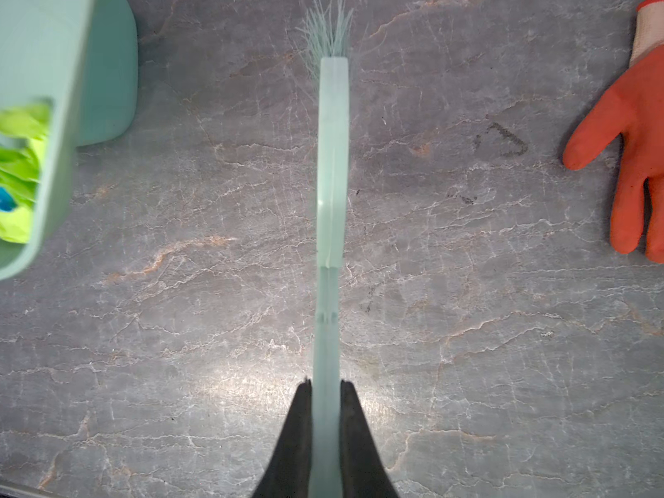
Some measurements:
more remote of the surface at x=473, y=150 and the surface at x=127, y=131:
The surface at x=127, y=131
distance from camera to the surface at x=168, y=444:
12.4 inches
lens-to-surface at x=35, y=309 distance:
13.4 inches
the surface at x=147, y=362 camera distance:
12.6 inches
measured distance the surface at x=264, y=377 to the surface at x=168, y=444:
5.3 inches
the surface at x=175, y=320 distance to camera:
12.5 inches
